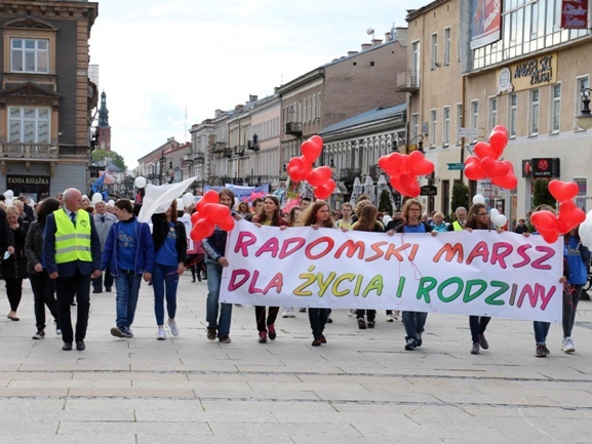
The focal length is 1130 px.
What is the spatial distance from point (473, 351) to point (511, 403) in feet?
11.1

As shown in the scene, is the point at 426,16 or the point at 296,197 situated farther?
the point at 426,16

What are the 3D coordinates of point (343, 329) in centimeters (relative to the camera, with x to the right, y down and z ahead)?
(64, 147, 1542)

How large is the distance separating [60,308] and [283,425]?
4944 millimetres

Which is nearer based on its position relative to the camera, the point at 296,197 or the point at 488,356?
the point at 488,356

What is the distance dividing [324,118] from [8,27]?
26.4 meters

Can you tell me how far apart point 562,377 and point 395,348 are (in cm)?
254

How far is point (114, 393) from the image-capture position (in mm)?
9347

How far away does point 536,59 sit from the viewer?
41546mm

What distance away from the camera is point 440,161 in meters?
51.8

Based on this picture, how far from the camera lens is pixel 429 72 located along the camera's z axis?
5371 cm

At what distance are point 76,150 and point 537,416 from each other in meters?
52.1

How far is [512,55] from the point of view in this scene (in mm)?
43699

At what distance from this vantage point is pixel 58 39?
189ft

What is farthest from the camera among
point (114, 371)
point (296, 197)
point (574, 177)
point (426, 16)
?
point (426, 16)

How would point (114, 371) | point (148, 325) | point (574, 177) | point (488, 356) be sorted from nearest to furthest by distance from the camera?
point (114, 371)
point (488, 356)
point (148, 325)
point (574, 177)

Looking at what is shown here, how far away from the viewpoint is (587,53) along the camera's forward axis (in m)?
37.6

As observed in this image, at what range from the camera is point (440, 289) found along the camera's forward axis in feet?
44.0

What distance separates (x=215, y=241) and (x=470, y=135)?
1847 cm

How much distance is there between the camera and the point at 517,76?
43.4 m

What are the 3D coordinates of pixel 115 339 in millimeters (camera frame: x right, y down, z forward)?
(-2115, 1382, 13217)

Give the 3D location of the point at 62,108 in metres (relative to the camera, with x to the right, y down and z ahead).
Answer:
(-12.12, -5.90, 58.46)

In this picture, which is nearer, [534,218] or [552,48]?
[534,218]
